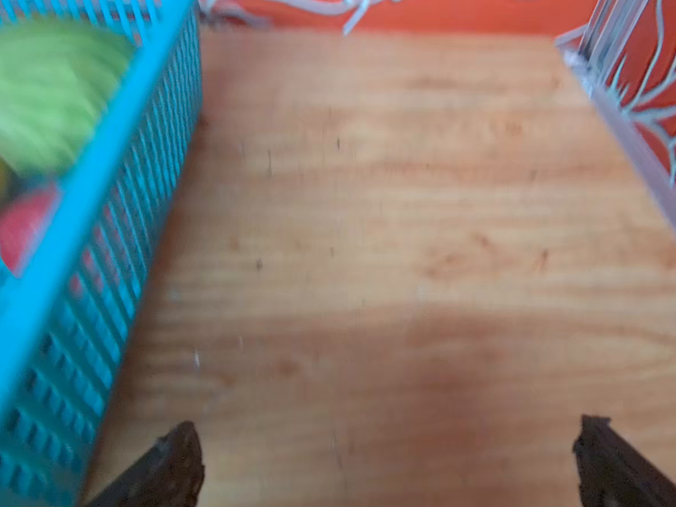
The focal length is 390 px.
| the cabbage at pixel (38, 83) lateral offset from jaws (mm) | 182 to the left |
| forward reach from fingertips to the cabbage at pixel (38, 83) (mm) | 150 |
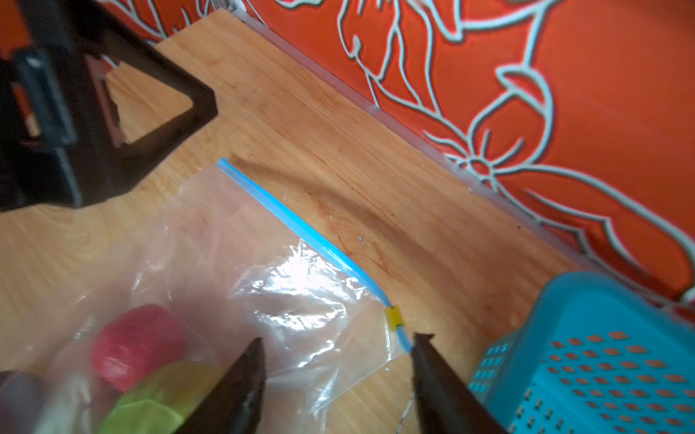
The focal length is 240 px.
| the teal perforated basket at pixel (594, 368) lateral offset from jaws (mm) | 184 to the right |
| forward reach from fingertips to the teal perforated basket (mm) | 43 |
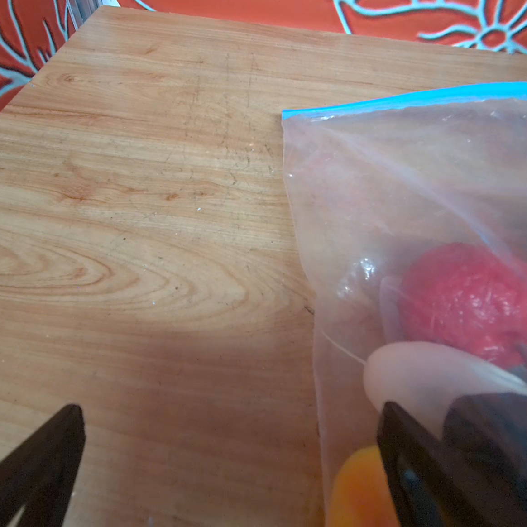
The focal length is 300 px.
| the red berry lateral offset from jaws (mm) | 110 to the right |
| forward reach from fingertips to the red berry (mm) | 44 |
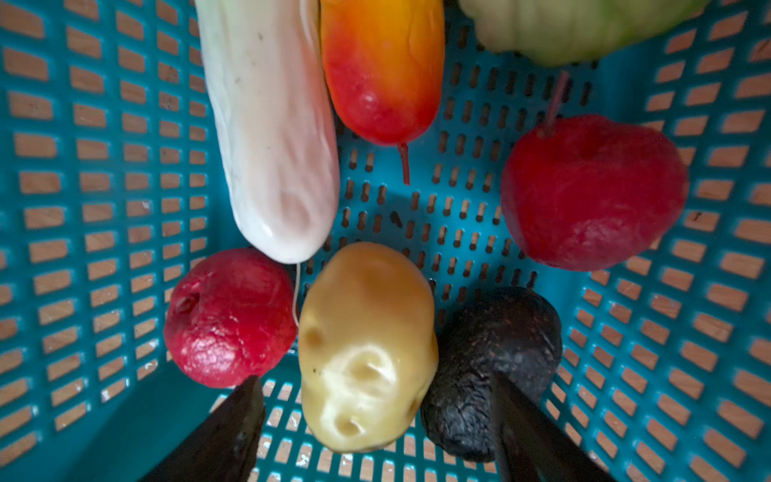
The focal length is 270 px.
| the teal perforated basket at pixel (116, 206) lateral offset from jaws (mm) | 101 to the left |
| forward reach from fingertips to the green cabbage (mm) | 37 |
